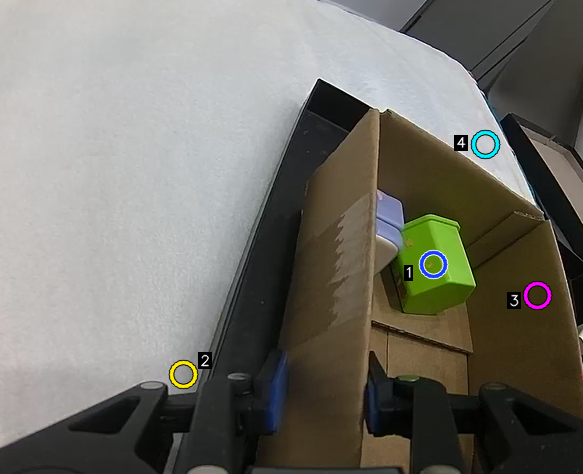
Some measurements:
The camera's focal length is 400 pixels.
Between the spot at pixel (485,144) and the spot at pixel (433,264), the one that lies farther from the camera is the spot at pixel (485,144).
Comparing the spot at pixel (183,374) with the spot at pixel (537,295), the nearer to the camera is the spot at pixel (183,374).
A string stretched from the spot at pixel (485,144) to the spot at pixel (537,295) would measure 31.5 cm.
